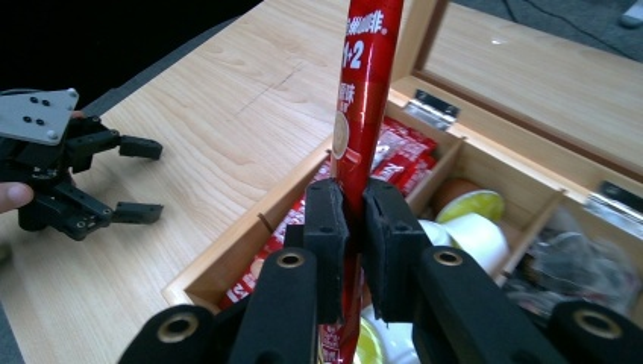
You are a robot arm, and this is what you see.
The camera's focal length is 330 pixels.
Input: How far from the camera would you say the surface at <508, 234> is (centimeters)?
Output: approx. 25.1 cm
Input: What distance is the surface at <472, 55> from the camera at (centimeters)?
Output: approx. 37.8 cm
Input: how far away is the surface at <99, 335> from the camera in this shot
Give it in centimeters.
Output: approx. 27.8 cm
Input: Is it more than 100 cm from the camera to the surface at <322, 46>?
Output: no
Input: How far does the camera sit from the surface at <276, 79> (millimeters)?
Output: approx. 406 mm
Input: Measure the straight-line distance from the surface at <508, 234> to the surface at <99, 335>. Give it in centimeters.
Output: approx. 34.6 cm
